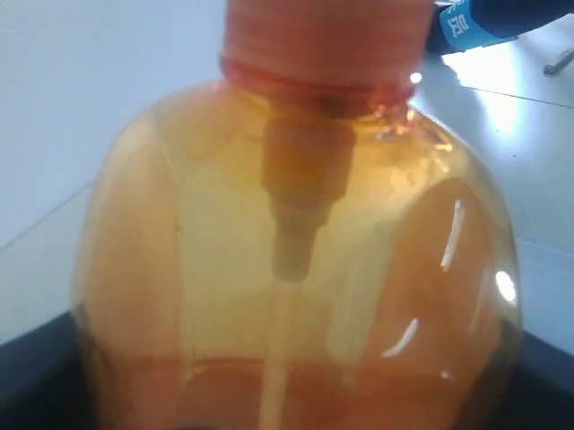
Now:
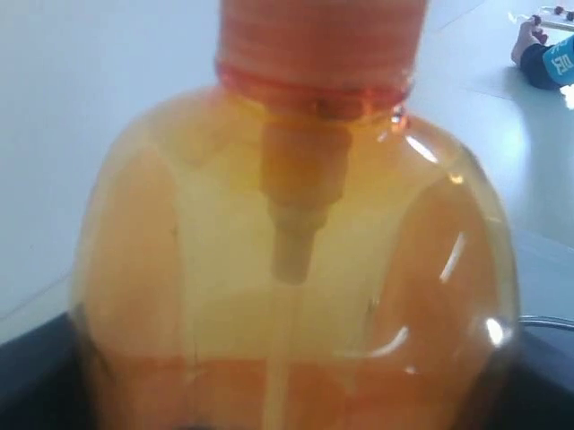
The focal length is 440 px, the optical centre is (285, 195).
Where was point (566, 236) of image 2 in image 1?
[519, 227]
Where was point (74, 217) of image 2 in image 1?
out of view
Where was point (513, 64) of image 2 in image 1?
hidden
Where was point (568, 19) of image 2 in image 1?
out of view
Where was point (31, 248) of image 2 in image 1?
out of view
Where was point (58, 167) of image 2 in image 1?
out of view
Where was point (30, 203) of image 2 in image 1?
out of view
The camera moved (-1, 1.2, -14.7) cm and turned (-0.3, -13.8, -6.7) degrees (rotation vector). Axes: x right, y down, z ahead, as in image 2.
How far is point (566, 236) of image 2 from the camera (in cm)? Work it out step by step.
Match in image 1: (519, 227)
Lens distortion: small
Without the rotation = (519, 227) rotated by (0.3, 13.8, 6.7) degrees = (671, 269)
Shift in x = 671 - 566 = 105 px
Pixels from centre = 671 - 285 = 386 px
Depth = (focal length * move right - pixels from centre * move ahead) / shift = (440 * (-1) - 386 * (-14.7)) / 105 = (-440 - (-5674.2)) / 105 = 5234.2 / 105 = 49.8 cm
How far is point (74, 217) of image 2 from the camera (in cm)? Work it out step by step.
Match in image 1: out of view, so can't triangulate
Depth ~ 41.4 cm
